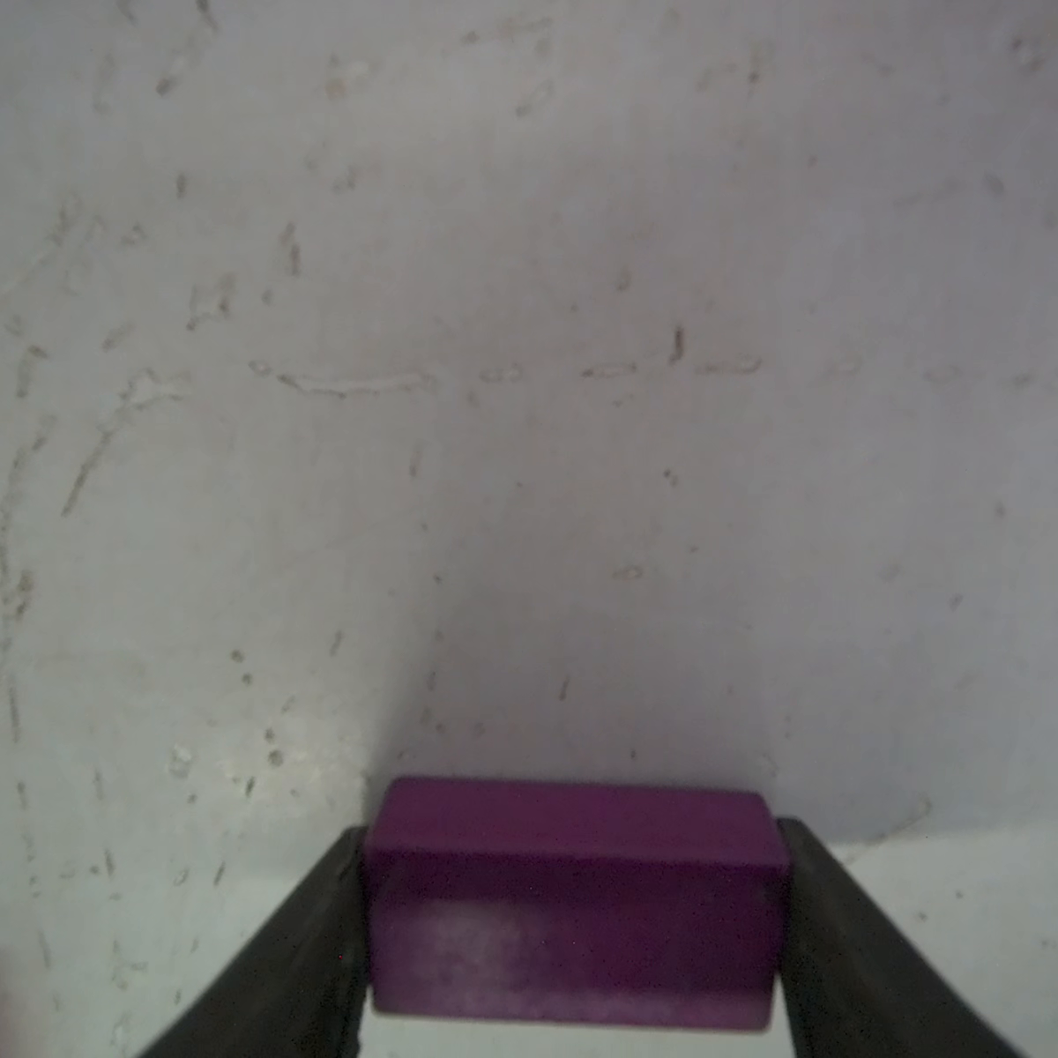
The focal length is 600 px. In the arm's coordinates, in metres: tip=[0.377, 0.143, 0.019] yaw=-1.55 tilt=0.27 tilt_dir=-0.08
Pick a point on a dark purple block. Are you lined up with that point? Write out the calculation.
Dark purple block: at (573, 899)
Spot straight below the gripper: (571, 857)
Error right in the image ~ 0.000 m
Error up in the image ~ 0.002 m
Image right, in the arm's axes = (cos(yaw), sin(yaw)) = (cos(-1.55), sin(-1.55)) = (0.021, -1.000)
Image up, in the arm's axes = (-sin(yaw), cos(yaw)) = (1.000, 0.021)
Move = error right * image right + error up * image up = 0.000 * (0.021, -1.000) + 0.002 * (1.000, 0.021) = (0.002, 0.000) m
Target = tip + move = (0.377, 0.143) + (0.002, 0.000) = (0.379, 0.143) m
Length of the move = sqrt(0.002**2 + 0.000**2) = 0.002 m
Lined up (within 0.02 m)? 0.002 < 0.02, so yes
